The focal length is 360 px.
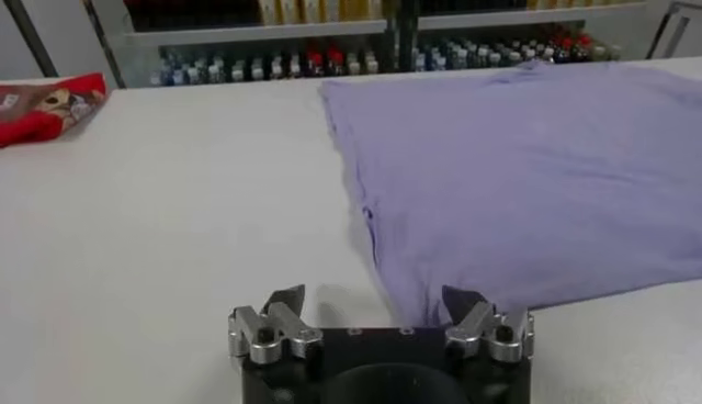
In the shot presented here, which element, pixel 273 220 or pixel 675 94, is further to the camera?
pixel 675 94

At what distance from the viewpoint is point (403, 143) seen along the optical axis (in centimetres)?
41.0

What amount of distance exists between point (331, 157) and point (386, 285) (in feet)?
0.59

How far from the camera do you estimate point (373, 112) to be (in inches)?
18.82

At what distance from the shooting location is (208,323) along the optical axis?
23.3 centimetres

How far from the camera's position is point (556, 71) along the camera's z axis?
1.924ft

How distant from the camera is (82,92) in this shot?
0.52 metres

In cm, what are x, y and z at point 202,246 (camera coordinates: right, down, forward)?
(-11.9, 3.1, 28.8)

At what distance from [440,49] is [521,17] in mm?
312

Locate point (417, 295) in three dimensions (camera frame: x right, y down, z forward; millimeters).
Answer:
(45, 59, 244)

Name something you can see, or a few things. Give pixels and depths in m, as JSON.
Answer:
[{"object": "red garment", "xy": [49, 104], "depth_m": 0.471}, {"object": "T-shirt", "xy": [527, 166], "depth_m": 0.367}]

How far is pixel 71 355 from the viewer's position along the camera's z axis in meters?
0.22

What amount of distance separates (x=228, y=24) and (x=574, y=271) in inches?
51.08

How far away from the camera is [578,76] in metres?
0.57

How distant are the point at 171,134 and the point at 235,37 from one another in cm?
92.8

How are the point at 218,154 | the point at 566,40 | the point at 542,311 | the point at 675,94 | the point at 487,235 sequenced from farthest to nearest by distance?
the point at 566,40, the point at 675,94, the point at 218,154, the point at 487,235, the point at 542,311

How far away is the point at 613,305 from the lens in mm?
236

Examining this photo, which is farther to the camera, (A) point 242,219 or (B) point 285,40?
(B) point 285,40
